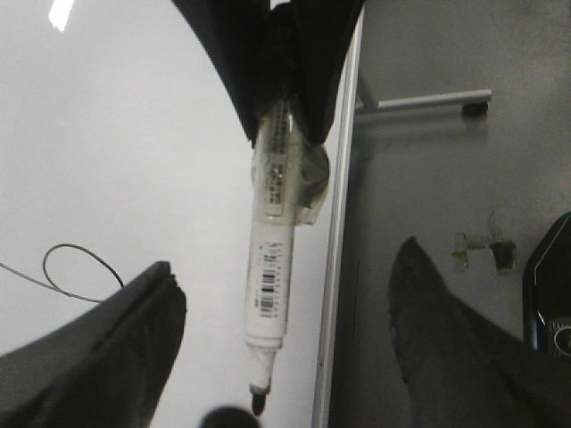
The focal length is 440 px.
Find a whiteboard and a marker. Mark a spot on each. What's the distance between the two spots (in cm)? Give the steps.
Whiteboard: at (126, 152), depth ≈ 36.9 cm
Marker: at (278, 152), depth ≈ 13.8 cm
Difference across the image ≈ 13.4 cm
Depth difference = 36.9 - 13.8 = 23.1 cm
Distance = sqrt(difference across the image^2 + depth difference^2) = sqrt(13.4^2 + 23.1^2) = 26.7 cm
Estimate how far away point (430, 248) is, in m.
1.14
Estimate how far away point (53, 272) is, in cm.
32.8
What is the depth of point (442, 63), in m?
1.33
